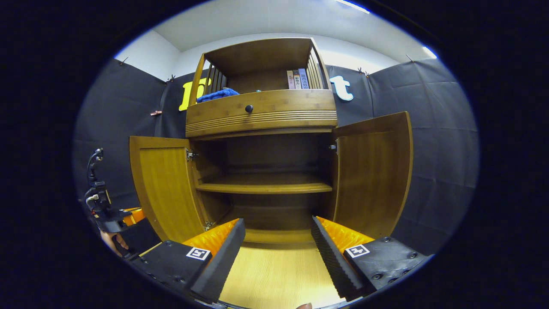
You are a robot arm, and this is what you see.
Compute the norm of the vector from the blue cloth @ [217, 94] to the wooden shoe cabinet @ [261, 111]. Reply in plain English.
The 3D distance between the blue cloth @ [217, 94] and the wooden shoe cabinet @ [261, 111] comes to 9.0 inches.
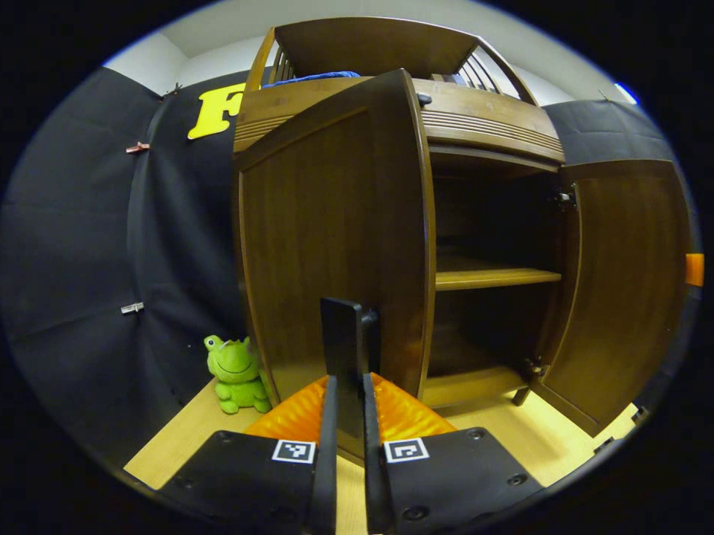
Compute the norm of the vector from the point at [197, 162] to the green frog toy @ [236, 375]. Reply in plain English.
The 3D distance between the point at [197, 162] and the green frog toy @ [236, 375] comes to 32.3 inches.
